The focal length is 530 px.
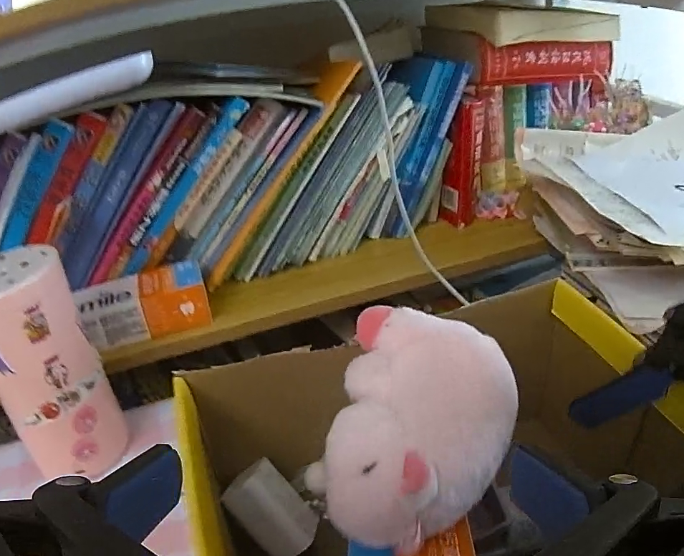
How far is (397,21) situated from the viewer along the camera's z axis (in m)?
0.557

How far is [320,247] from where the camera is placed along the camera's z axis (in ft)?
1.715

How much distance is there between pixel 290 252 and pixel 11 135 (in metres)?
0.282

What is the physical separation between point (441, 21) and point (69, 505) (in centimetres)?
61.4

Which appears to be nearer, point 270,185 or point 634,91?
point 270,185

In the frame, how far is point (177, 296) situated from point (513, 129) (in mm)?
398

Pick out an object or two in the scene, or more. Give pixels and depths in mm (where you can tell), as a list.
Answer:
- pink canister [39,363]: 301 mm
- cardboard box [203,471]
- bookshelf [275,284]: 499 mm
- grey block [268,506]: 262 mm
- pink plush toy [422,428]: 186 mm

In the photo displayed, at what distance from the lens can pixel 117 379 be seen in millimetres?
432

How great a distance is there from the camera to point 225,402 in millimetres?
276

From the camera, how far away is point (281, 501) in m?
0.268

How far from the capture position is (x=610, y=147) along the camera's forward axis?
1.737 feet

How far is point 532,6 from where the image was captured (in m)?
0.503

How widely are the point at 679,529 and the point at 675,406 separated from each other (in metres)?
0.185

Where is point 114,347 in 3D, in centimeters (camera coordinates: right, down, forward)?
(-19.3, 5.7, 42.4)

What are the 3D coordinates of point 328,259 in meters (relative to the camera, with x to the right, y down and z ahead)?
(-0.013, -0.019, 0.532)

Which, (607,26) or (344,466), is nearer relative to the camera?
(344,466)

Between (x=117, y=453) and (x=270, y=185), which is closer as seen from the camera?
(x=117, y=453)

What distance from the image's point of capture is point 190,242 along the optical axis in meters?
0.478
